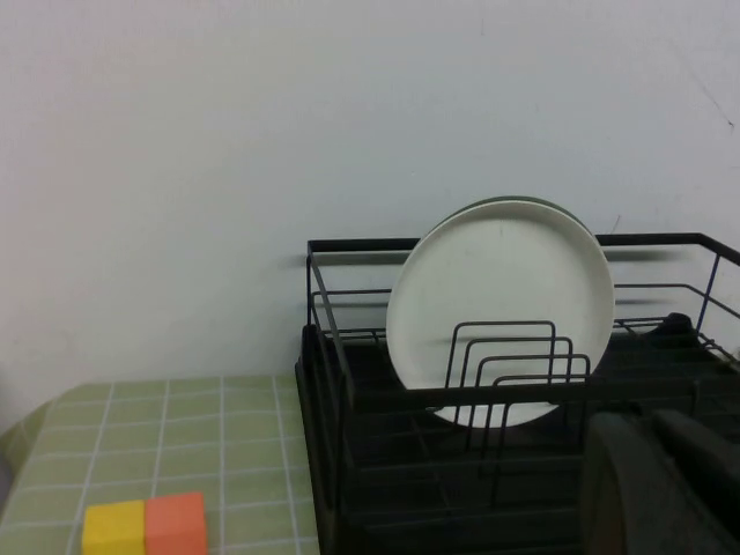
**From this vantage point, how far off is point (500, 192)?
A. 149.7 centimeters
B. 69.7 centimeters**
B.

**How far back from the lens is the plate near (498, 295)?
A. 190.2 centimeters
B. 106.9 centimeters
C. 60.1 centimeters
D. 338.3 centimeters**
C.

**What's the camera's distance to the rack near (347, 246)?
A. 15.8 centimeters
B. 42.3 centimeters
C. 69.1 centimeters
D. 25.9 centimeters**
C.

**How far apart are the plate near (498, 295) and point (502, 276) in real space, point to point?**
1.7 centimeters

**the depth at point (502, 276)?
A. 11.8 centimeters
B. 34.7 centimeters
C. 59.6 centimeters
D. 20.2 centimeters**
C.

